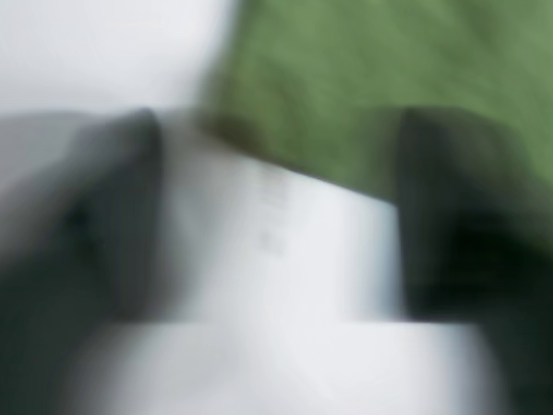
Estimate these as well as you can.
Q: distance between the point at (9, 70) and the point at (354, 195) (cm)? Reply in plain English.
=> The distance from the point at (9, 70) to the point at (354, 195) is 9.1 cm.
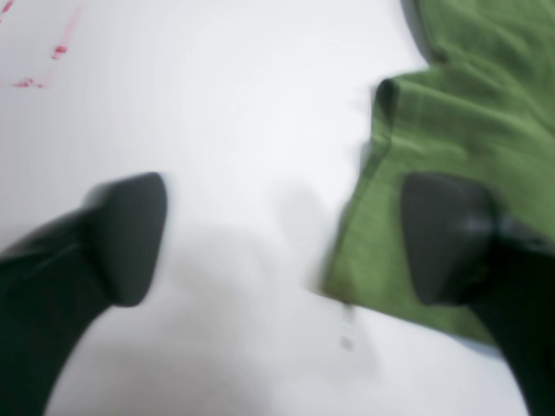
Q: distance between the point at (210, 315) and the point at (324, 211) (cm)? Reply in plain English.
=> The distance from the point at (210, 315) to the point at (324, 211) is 8.3 cm.
